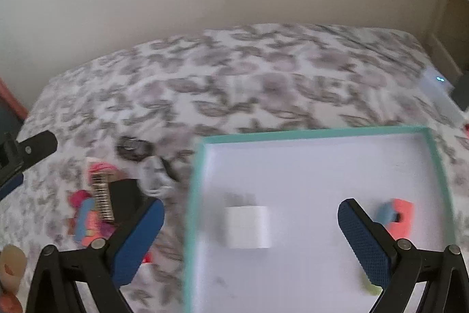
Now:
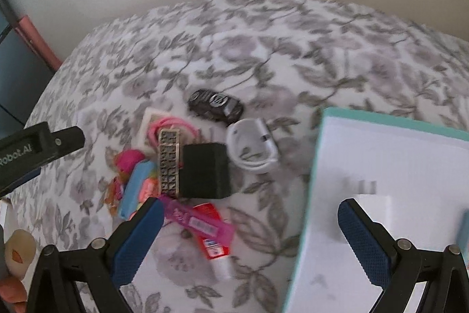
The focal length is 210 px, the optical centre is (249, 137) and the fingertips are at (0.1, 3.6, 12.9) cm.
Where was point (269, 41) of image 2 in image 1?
[175, 82]
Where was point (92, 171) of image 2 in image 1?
[59, 211]
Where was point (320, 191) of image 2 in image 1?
[210, 207]
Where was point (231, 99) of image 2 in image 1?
[142, 141]
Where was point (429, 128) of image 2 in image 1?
[319, 134]
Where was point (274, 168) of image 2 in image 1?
[174, 193]
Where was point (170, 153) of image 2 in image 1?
[101, 190]
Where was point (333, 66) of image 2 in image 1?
[225, 95]
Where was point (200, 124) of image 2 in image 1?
[125, 164]
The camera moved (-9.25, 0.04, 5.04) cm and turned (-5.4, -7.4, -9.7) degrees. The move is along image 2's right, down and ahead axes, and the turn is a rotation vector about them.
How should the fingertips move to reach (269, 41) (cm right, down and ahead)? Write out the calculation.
In image 1: (175, 82)
Lens distortion: too large to triangulate
Estimated depth ≈ 27.8 cm
Right of the camera ≈ 3.0 cm
Down from the camera ≈ -13.8 cm
From the fingertips = (right, down, depth) - fingertips = (3.0, -13.8, 27.8) - (0.1, 3.6, 12.9) = (2.9, -17.4, 14.9) cm
Would the fingertips close on that exact spot? no
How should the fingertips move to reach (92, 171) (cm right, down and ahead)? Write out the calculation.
In image 1: (59, 211)
Lens distortion: too large to triangulate
Estimated depth ≈ 24.9 cm
Right of the camera ≈ -23.6 cm
Down from the camera ≈ 5.2 cm
From the fingertips = (right, down, depth) - fingertips = (-23.6, 5.2, 24.9) - (0.1, 3.6, 12.9) = (-23.7, 1.6, 12.0) cm
Would the fingertips close on that exact spot? no
